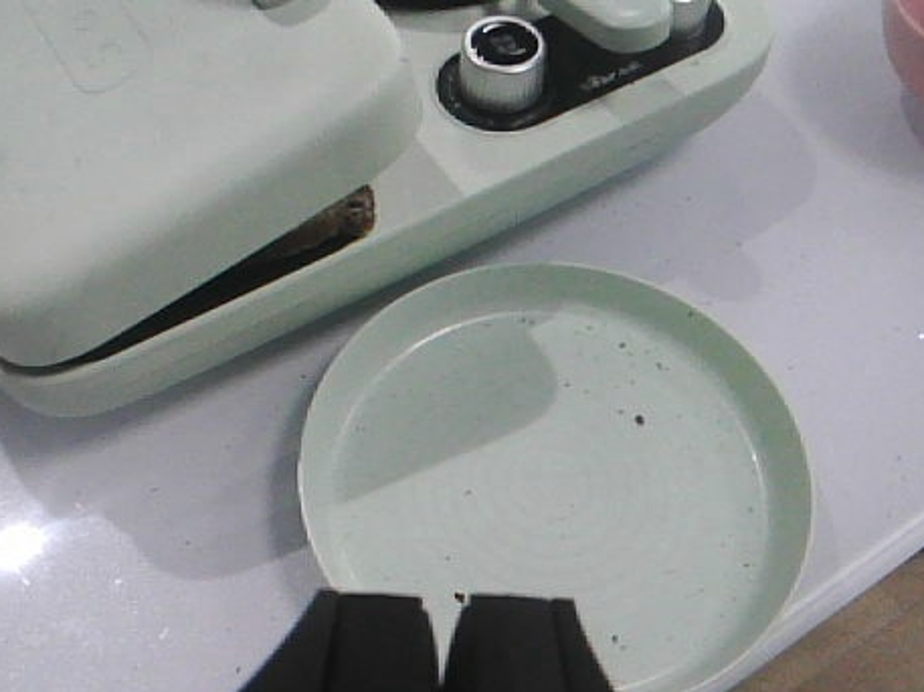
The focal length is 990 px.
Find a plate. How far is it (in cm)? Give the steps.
Pixel: (546, 429)
Edges: (318, 387), (804, 553)
Size in pixels = sqrt((804 - 318)**2 + (553 - 387)**2) = 514 px
Actual size ~ 18.4 cm
Distance from the camera = focal length * actual size / size in pixels = 990 * 18.4 / 514 = 35.4 cm
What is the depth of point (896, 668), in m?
1.100
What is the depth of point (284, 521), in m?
0.365
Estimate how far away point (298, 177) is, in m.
0.311
